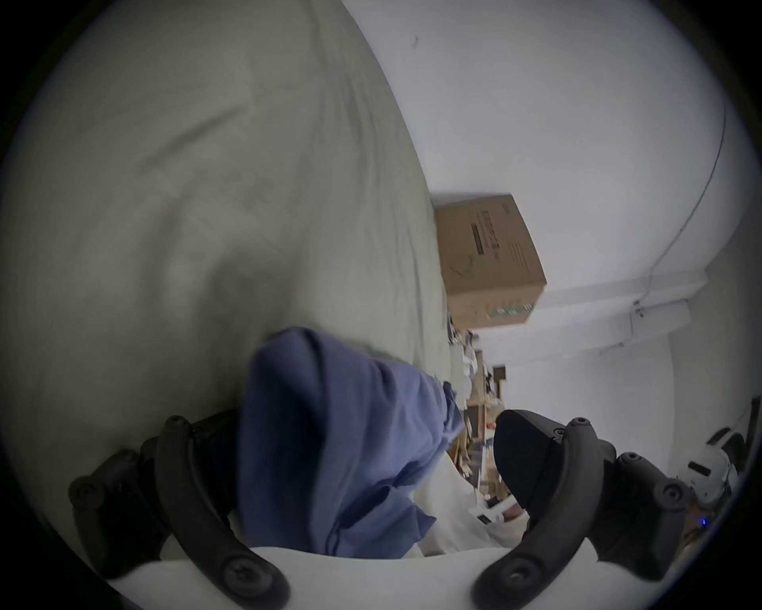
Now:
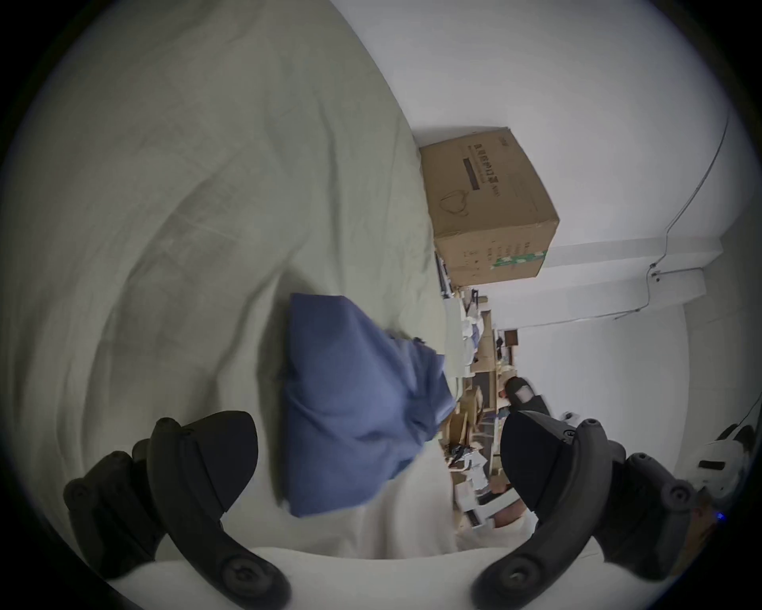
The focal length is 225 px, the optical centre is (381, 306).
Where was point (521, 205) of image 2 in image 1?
[516, 269]
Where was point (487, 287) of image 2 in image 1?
[483, 331]
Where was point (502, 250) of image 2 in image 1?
[498, 304]
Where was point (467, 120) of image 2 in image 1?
[477, 187]
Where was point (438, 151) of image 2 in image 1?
[451, 215]
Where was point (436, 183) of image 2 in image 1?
[447, 244]
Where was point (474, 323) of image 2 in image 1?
[470, 363]
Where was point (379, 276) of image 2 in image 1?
[429, 344]
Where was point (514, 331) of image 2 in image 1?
[503, 368]
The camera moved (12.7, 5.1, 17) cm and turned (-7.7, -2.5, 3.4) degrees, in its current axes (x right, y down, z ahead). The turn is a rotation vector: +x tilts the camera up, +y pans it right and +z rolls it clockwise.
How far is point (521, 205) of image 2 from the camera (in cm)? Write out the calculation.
In image 1: (516, 269)
Lens distortion: too large to triangulate
Estimated depth ≈ 68.3 cm
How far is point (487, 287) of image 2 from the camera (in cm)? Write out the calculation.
In image 1: (483, 331)
Lens distortion: too large to triangulate
Estimated depth ≈ 250.5 cm
